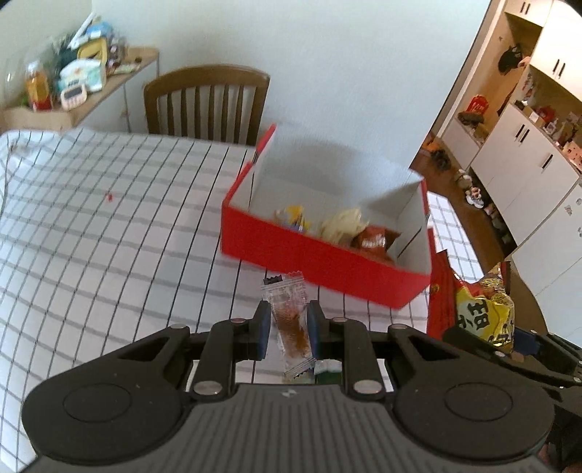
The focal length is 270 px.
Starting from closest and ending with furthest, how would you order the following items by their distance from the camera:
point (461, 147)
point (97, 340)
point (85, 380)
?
point (85, 380) < point (97, 340) < point (461, 147)

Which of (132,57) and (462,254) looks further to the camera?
(132,57)

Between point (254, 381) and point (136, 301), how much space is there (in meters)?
0.179

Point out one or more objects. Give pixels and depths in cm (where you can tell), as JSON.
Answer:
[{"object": "cluttered shelf", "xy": [72, 83]}, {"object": "red box", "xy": [321, 260], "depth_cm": 32.1}, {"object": "white checked cloth", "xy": [109, 225], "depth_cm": 36.3}, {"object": "wooden chair", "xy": [209, 76], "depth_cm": 77.2}]

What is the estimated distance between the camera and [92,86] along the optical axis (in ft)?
1.787

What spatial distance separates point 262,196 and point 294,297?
0.337 metres

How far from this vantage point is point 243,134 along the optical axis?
1035 mm

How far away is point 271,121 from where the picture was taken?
113.2 centimetres

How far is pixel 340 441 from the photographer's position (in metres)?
0.042

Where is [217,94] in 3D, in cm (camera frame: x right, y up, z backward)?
(-25.8, 54.1, -86.8)

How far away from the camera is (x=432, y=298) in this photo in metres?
0.177

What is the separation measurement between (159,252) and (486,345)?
1.267 feet

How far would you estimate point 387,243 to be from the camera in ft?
1.359

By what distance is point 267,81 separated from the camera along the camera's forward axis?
2.768 feet

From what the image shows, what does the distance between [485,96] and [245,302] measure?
10.458 ft

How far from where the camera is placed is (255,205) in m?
0.446

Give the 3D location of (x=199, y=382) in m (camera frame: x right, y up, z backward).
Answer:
(-0.023, -0.036, -0.061)
